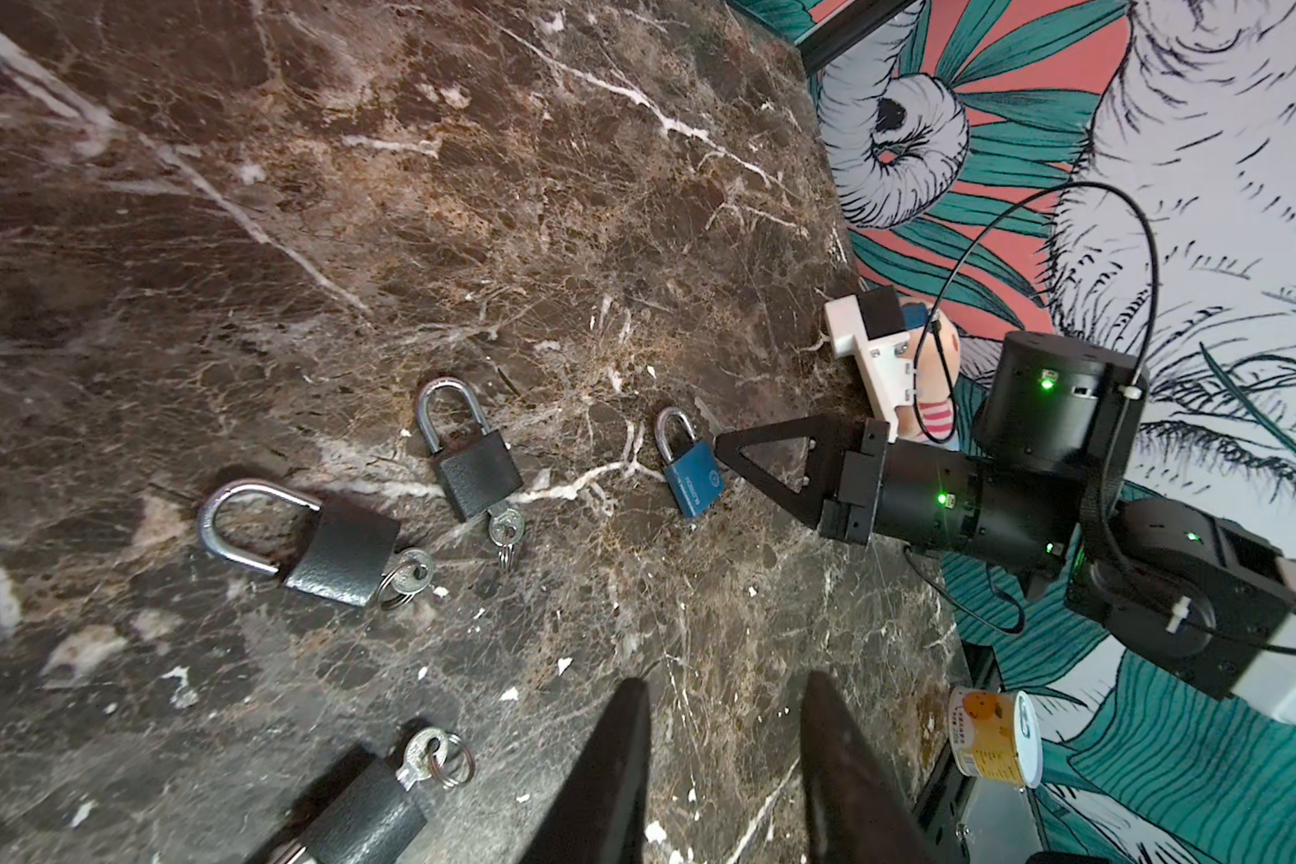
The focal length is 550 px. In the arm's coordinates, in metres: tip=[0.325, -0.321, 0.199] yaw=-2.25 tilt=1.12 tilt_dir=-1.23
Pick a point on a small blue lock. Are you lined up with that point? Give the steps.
Small blue lock: pixel (693, 473)
Spot straight below the gripper: (348, 677)
Error right in the image ≈ 0.161 m
Error up in the image ≈ 0.100 m
Image right, in the arm's axes = (cos(yaw), sin(yaw)) = (cos(-2.25), sin(-2.25)) = (-0.628, -0.778)
Image up, in the arm's axes = (-sin(yaw), cos(yaw)) = (0.778, -0.628)
Move = error right · image right + error up · image up = 0.161 · (-0.628, -0.778) + 0.100 · (0.778, -0.628) = (-0.023, -0.188) m
Goal = tip + move = (0.325, -0.321) + (-0.023, -0.188) = (0.302, -0.509) m
Distance to move = √((-0.023)² + (-0.188)²) = 0.189 m
Lined up (within 0.02 m)? 0.189 ≥ 0.02, so no
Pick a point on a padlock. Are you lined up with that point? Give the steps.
Padlock: pixel (473, 466)
Spot straight below the gripper: (348, 677)
Error right in the image ≈ 0.027 m
Error up in the image ≈ 0.078 m
Image right, in the arm's axes = (cos(yaw), sin(yaw)) = (cos(-2.25), sin(-2.25)) = (-0.628, -0.778)
Image up, in the arm's axes = (-sin(yaw), cos(yaw)) = (0.778, -0.628)
Move = error right · image right + error up · image up = 0.027 · (-0.628, -0.778) + 0.078 · (0.778, -0.628) = (0.044, -0.070) m
Goal = tip + move = (0.325, -0.321) + (0.044, -0.070) = (0.369, -0.391) m
Distance to move = √(0.044² + (-0.070)²) = 0.083 m
Lined up (within 0.02 m)? 0.083 ≥ 0.02, so no
